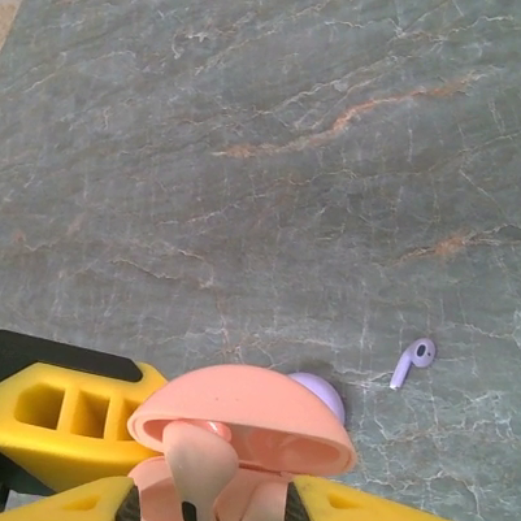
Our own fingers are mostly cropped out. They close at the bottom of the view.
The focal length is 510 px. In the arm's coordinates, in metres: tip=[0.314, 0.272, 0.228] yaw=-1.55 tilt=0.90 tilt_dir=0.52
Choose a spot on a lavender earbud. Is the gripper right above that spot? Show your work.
Lavender earbud: pixel (415, 361)
Spot straight below the gripper: (244, 495)
Error right in the image: about 0.006 m
Error up in the image: about 0.058 m
Image right, in the arm's axes = (cos(yaw), sin(yaw)) = (cos(-1.55), sin(-1.55)) = (0.021, -1.000)
Image up, in the arm's axes = (-sin(yaw), cos(yaw)) = (1.000, 0.021)
Move = error right * image right + error up * image up = 0.006 * (0.021, -1.000) + 0.058 * (1.000, 0.021) = (0.058, -0.005) m
Goal = tip + move = (0.314, 0.272) + (0.058, -0.005) = (0.372, 0.267) m
Distance to move = sqrt(0.058^2 + (-0.005)^2) = 0.058 m
Lined up (within 0.02 m)? 0.058 >= 0.02, so no
